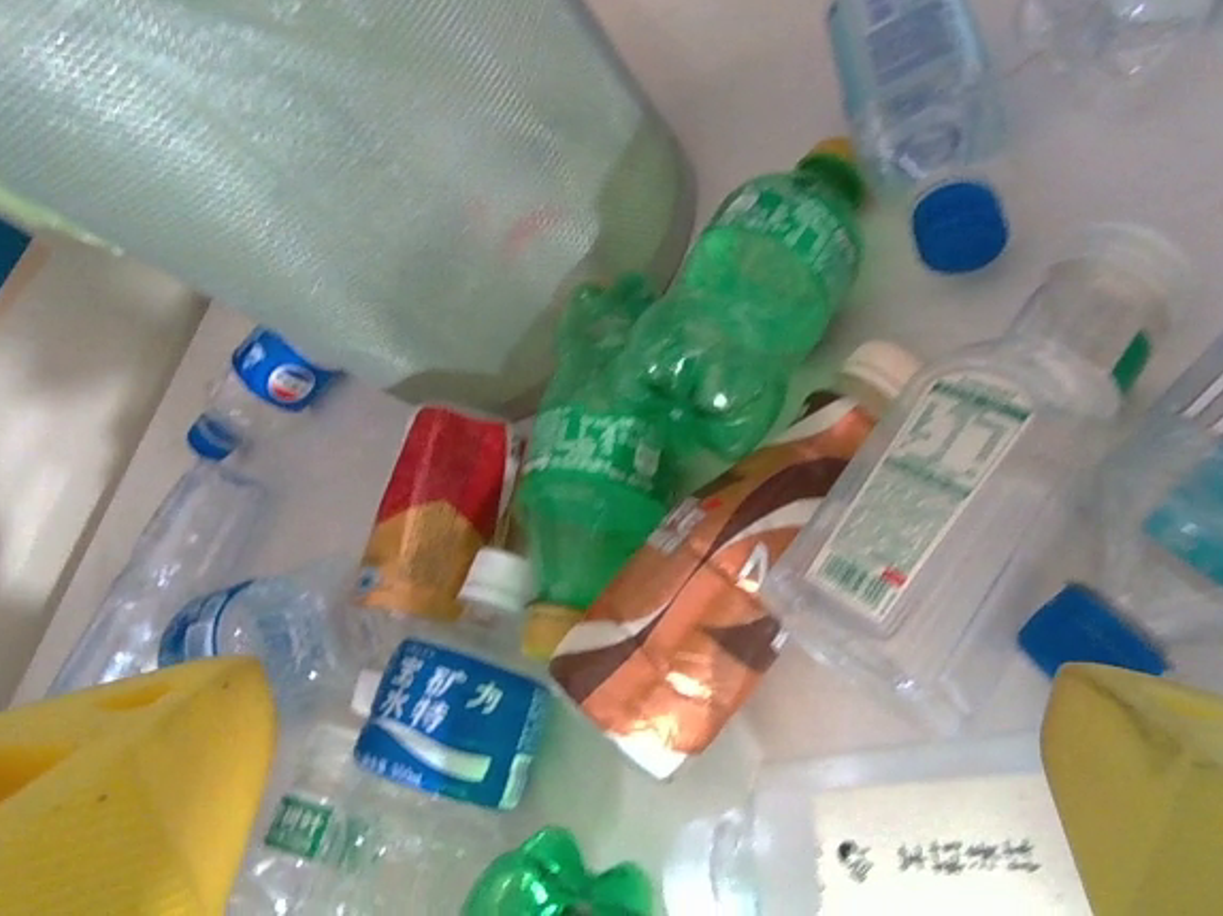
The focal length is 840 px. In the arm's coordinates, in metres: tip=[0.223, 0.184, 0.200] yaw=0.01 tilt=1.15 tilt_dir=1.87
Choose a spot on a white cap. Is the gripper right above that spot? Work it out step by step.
White cap: at (503, 576)
Spot straight below the gripper: (967, 840)
Error right in the image ~ -0.162 m
Error up in the image ~ 0.104 m
Image right, in the arm's axes = (cos(yaw), sin(yaw)) = (cos(0.01), sin(0.01)) = (1.000, 0.010)
Image up, in the arm's axes = (-sin(yaw), cos(yaw)) = (-0.010, 1.000)
Move = error right * image right + error up * image up = -0.162 * (1.000, 0.010) + 0.104 * (-0.010, 1.000) = (-0.163, 0.102) m
Goal = tip + move = (0.223, 0.184) + (-0.163, 0.102) = (0.060, 0.286) m
Distance to move = sqrt((-0.163)**2 + 0.102**2) = 0.192 m
Lined up (within 0.02 m)? 0.192 >= 0.02, so no
